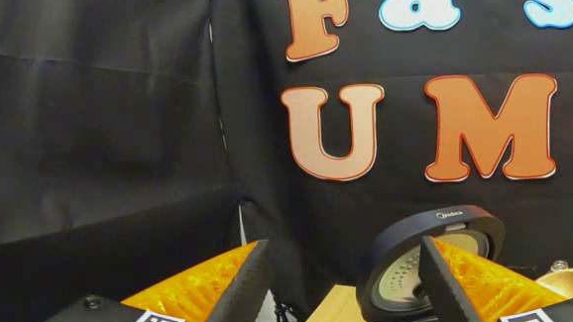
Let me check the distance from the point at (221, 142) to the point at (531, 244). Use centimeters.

I'd say 103.1 cm.

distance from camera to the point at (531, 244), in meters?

Roughly 0.671 m.

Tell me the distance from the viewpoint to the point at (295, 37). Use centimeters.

Maybe 90.6 cm.

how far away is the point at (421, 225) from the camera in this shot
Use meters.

Maybe 0.303 m.

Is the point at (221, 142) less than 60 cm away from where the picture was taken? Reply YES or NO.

NO

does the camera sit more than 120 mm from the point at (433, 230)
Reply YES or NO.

YES

